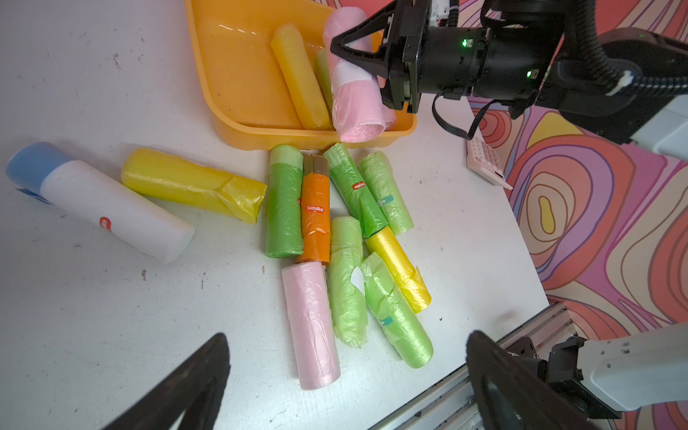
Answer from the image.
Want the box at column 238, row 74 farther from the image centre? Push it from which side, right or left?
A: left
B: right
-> B
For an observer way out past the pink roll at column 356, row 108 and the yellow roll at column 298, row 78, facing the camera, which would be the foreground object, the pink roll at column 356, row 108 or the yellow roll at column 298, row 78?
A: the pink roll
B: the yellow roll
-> B
